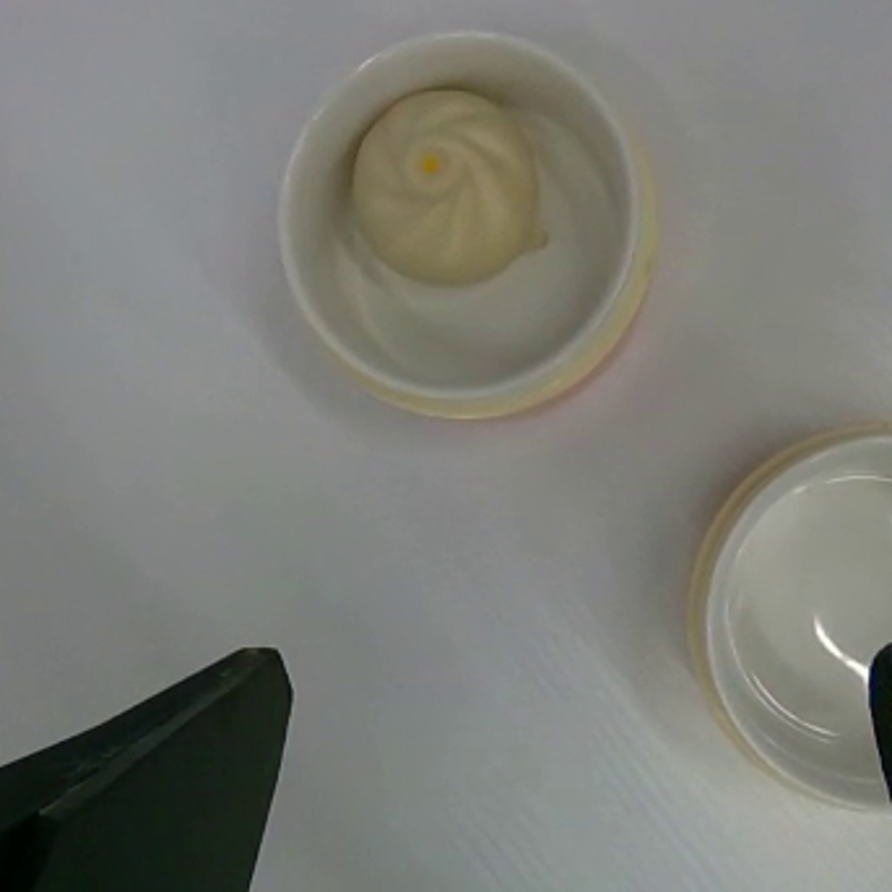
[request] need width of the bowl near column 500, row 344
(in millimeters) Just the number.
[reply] 114
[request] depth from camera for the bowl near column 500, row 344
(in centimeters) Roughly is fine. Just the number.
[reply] 34
